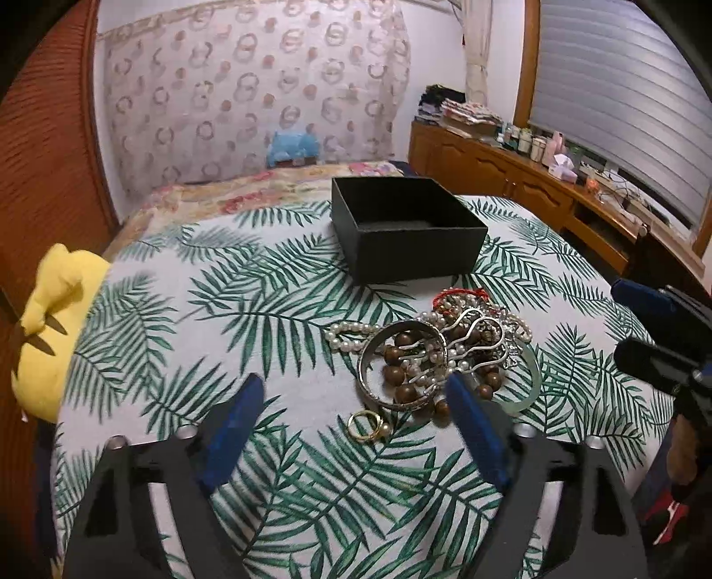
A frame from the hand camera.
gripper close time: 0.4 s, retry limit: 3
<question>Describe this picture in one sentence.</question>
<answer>A pile of jewelry and an open black box sit on a table with a leaf-patterned cloth, with gripper fingers in the foreground and a bed and wooden cabinets in the background.</answer>
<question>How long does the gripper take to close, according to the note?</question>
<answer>The gripper takes 0.4 s to close.</answer>
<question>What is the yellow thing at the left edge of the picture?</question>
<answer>A plush toy</answer>
<question>Looking at this photo, what's the depth of the spot at (151,230), in cm? Roughly is fine.</question>
<answer>81</answer>
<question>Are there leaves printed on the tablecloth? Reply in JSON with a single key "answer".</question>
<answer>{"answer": "yes"}</answer>
